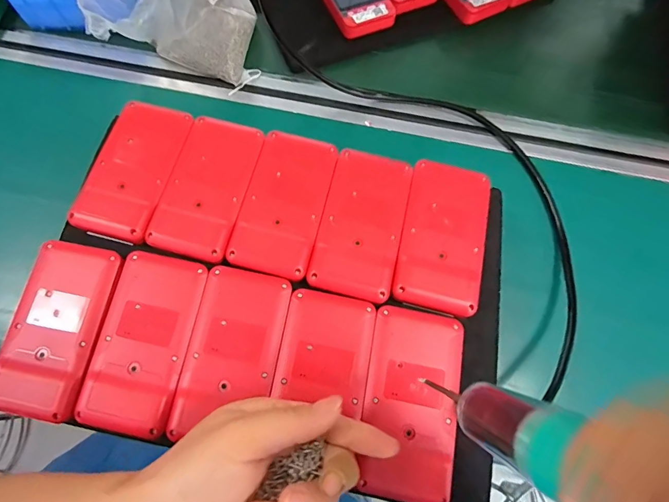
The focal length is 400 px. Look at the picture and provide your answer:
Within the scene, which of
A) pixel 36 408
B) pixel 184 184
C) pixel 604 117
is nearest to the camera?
pixel 36 408

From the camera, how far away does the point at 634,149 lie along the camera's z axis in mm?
457

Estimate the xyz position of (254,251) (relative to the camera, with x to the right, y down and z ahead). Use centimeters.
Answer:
(-6.0, 0.1, 28.8)

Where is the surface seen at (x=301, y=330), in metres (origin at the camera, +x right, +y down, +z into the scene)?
(-0.024, 0.056, 0.275)

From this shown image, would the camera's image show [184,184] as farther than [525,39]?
No

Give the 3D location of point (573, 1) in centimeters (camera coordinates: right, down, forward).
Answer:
(29.6, -31.2, 52.8)

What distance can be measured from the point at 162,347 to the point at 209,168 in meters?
0.142

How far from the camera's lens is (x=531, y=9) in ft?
1.695

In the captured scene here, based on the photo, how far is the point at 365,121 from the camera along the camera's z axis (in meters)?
0.432

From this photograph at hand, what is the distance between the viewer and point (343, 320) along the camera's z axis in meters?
0.282

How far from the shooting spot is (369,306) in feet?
0.942

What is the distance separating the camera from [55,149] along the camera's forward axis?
63.8 centimetres

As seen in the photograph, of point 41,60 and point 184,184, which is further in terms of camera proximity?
point 41,60

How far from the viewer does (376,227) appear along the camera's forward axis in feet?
1.012

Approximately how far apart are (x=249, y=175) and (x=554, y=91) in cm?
40.9

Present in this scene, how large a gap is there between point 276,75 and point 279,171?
187 millimetres

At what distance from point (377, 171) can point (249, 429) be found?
0.712ft

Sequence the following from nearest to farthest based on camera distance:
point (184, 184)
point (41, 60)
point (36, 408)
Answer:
point (36, 408) < point (184, 184) < point (41, 60)

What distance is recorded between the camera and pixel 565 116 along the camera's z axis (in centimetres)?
50.4

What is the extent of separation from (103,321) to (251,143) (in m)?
0.178

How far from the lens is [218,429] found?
0.629 feet

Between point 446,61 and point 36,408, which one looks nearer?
point 36,408

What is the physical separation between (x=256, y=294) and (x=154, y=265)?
0.079 m
